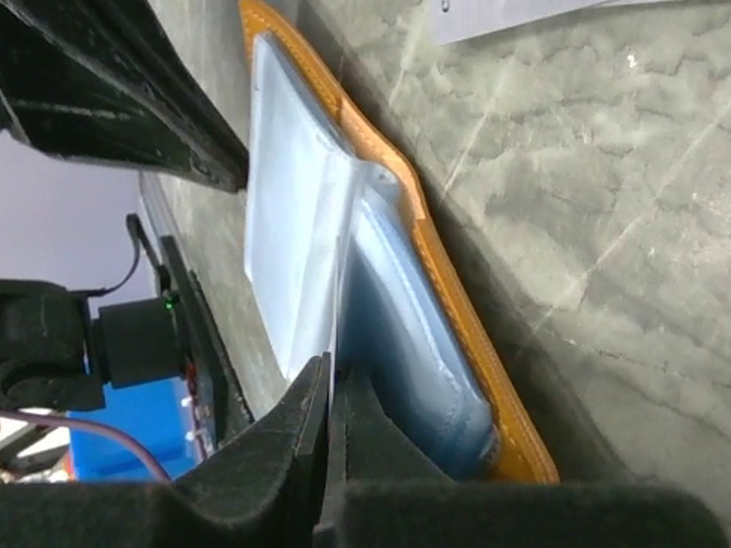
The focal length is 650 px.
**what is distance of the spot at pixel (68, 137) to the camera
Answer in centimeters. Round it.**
~23 cm

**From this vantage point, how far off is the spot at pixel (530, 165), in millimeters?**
~105 mm

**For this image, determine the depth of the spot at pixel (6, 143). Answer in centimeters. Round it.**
~65 cm

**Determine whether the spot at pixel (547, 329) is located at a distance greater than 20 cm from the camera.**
No

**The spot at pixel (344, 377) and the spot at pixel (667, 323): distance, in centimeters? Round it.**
~6 cm

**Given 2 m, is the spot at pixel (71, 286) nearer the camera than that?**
Yes

